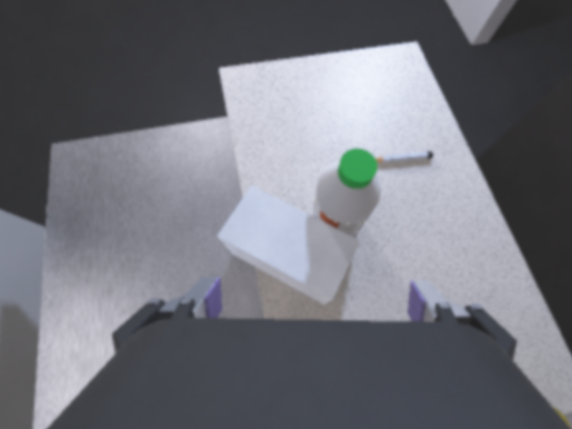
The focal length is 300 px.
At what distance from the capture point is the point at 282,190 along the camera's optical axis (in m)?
0.379

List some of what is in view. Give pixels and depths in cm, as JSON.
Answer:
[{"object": "pencil", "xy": [406, 157], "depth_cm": 37.9}, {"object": "bottle", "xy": [348, 192], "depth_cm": 24.1}, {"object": "block", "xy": [289, 245], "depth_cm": 27.6}]

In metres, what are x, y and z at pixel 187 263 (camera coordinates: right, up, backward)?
(-0.108, -0.054, -0.354)

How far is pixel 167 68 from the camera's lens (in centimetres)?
127.3

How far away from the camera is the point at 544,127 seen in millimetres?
561

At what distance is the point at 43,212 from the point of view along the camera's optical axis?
1073 millimetres

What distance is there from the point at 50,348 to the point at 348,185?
1.104 feet

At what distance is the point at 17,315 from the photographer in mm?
549

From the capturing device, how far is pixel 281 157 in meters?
0.395

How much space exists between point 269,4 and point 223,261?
1.476 meters

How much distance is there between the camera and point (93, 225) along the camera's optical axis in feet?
1.225

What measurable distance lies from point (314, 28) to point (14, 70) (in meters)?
1.220

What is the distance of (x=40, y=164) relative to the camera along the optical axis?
3.720 ft

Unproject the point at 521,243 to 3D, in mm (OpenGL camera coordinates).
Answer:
(584, -70, -683)
